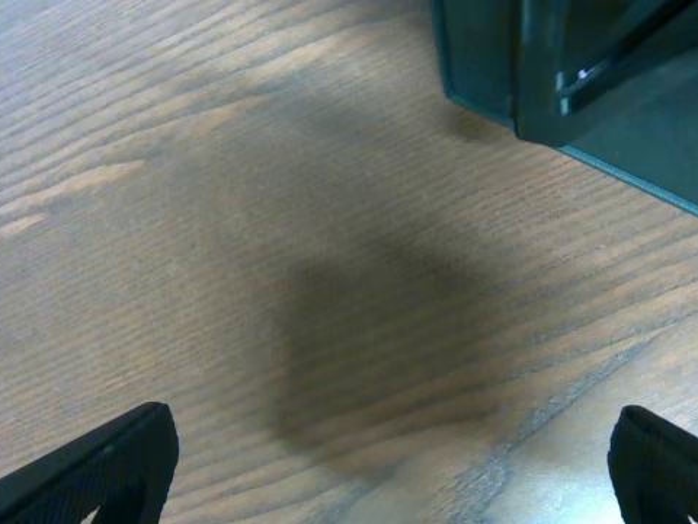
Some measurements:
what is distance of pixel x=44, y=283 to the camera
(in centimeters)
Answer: 25.0 cm
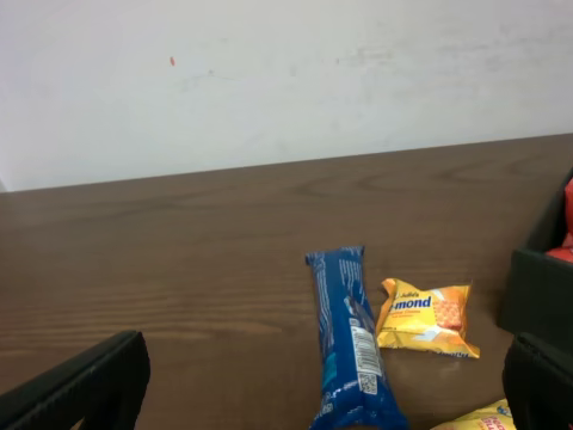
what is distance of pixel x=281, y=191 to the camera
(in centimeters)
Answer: 53.2 cm
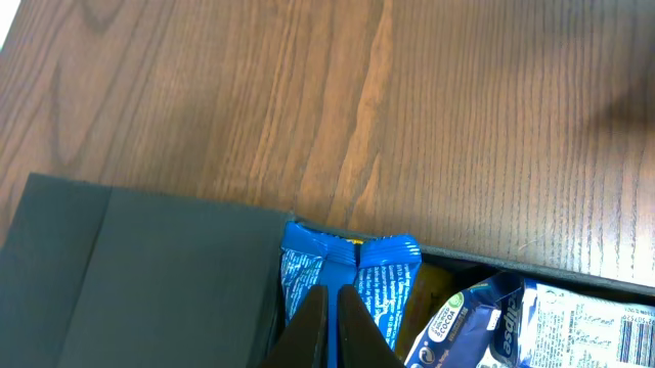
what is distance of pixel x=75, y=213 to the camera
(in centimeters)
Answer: 25.1 cm
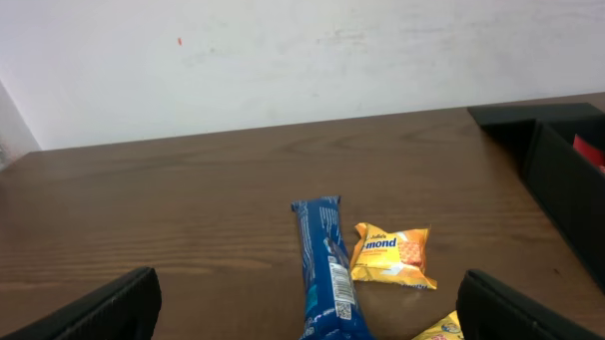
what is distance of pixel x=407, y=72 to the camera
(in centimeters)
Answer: 56.8 cm
